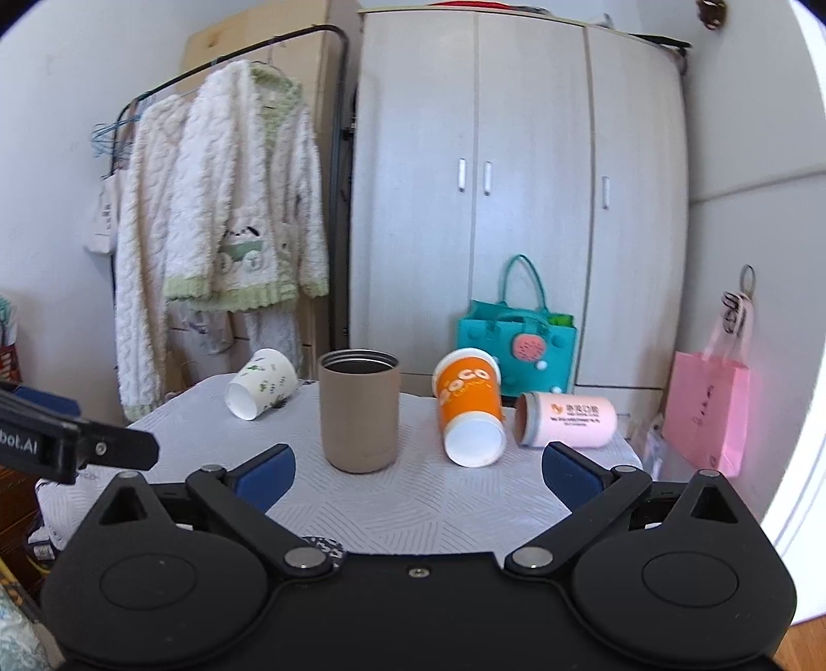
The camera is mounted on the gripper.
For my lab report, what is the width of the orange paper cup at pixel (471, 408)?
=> 0.068 m
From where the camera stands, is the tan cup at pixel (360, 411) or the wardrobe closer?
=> the tan cup
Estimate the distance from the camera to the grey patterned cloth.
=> 0.312 m
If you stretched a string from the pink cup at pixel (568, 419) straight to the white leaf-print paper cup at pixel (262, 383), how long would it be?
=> 0.357 m
